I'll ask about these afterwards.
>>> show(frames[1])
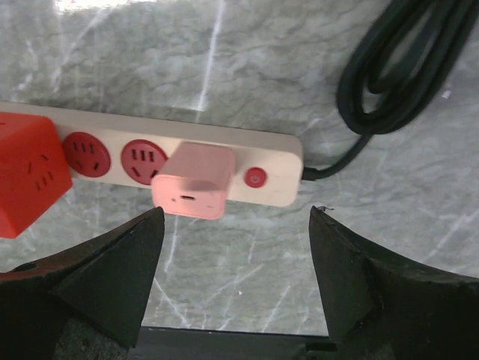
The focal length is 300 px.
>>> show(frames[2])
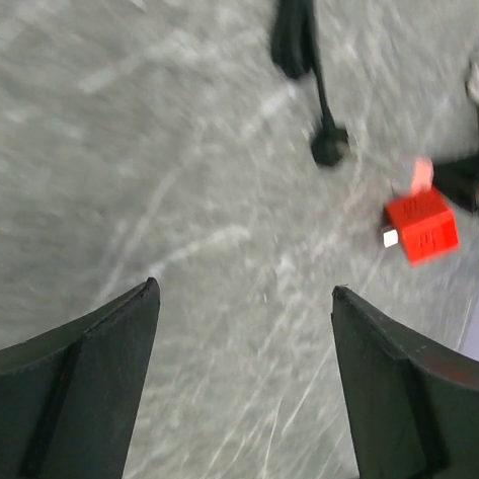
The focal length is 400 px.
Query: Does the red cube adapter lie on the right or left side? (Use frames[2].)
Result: right
